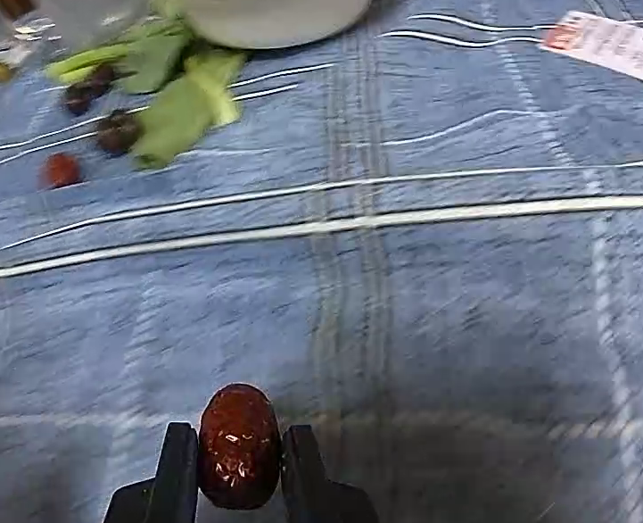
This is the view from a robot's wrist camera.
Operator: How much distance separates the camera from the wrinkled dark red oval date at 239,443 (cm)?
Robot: ~11.0 cm
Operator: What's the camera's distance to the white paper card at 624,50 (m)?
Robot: ~0.235 m
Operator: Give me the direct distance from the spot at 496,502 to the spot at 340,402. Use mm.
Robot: ~54 mm
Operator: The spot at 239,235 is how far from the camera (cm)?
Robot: ~19.9 cm
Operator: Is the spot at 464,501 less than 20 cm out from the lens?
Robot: yep
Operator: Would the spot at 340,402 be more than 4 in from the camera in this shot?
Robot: yep
